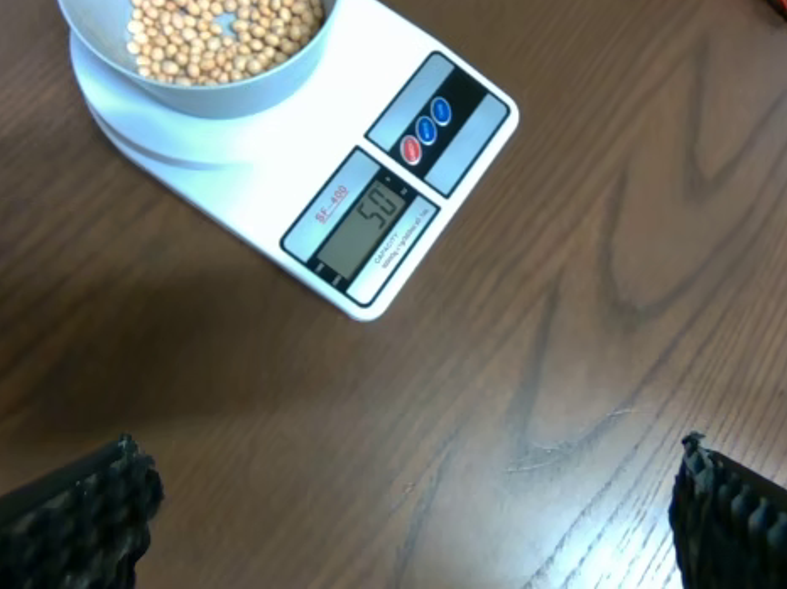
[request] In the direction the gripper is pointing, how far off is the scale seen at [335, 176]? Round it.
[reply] Something like 21 cm.
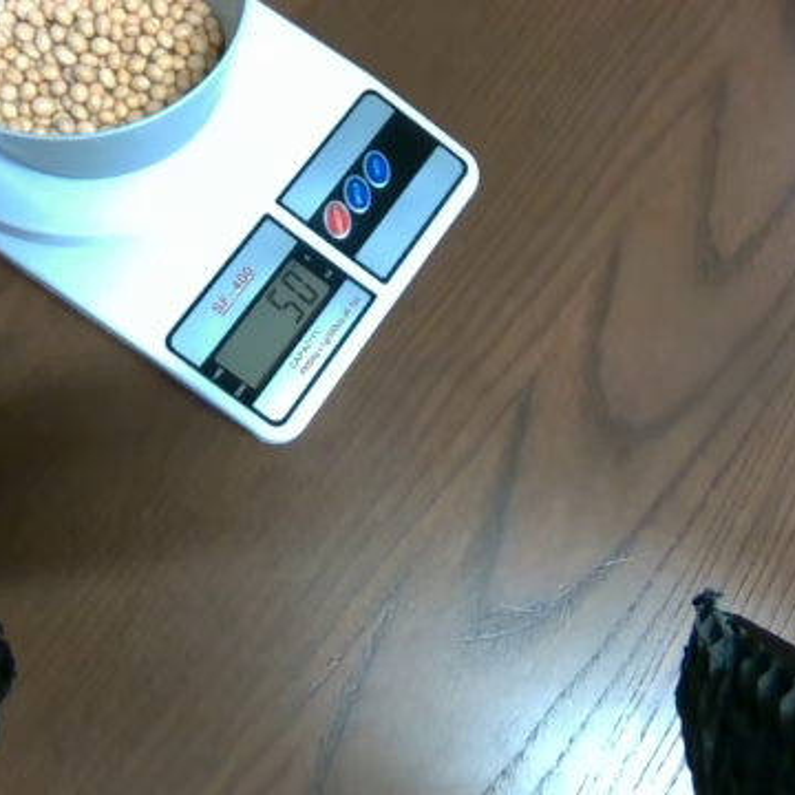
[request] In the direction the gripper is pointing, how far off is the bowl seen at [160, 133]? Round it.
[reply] Something like 18 cm.
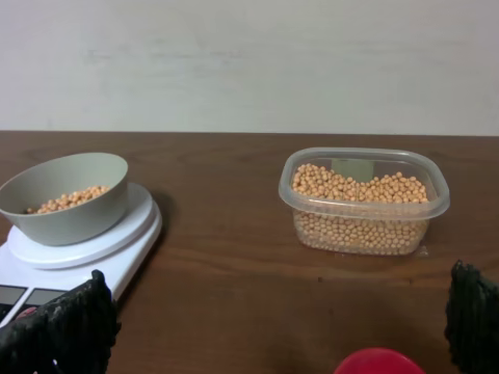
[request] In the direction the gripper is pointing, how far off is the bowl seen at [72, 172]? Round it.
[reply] Something like 27 cm.
